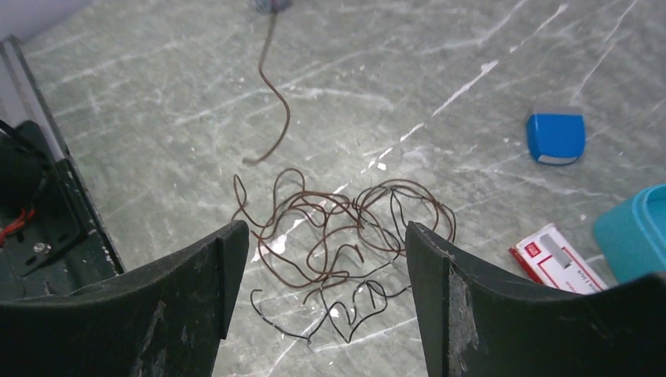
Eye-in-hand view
From where the camera stands, is the spot at pixel (193, 162) or the red-and-white box located at (559, 256) closer?
The red-and-white box located at (559, 256) is in front.
The spot at pixel (620, 236) and the spot at pixel (435, 157): which is further from the camera?
That's the spot at pixel (435, 157).
What's the range from the camera to the spot at pixel (587, 263)?
Approximately 10 inches.
Depth ordering question: the spot at pixel (184, 37) in front of the spot at pixel (636, 226) relative to the camera?
no
What is the distance between the spot at pixel (447, 92) and the red-and-white box located at (559, 256), measured point to point?
I'd say 7 inches.
